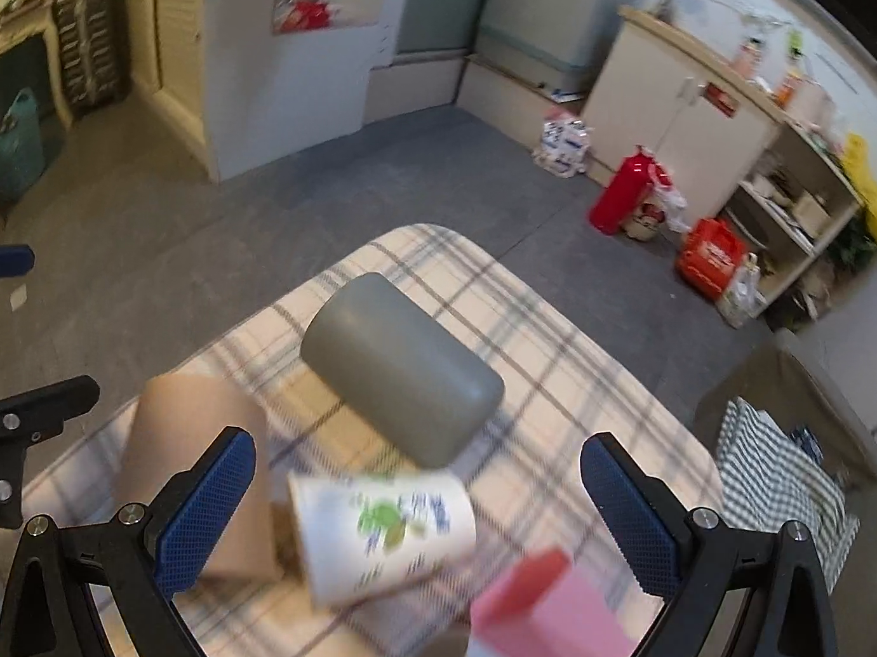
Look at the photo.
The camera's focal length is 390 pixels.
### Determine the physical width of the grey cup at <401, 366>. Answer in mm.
67 mm

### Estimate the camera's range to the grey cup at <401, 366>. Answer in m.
0.193 m

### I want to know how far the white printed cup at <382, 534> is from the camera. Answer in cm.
14.7 cm

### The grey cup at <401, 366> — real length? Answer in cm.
10.3 cm

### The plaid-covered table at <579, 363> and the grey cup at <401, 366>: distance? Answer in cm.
17.4 cm

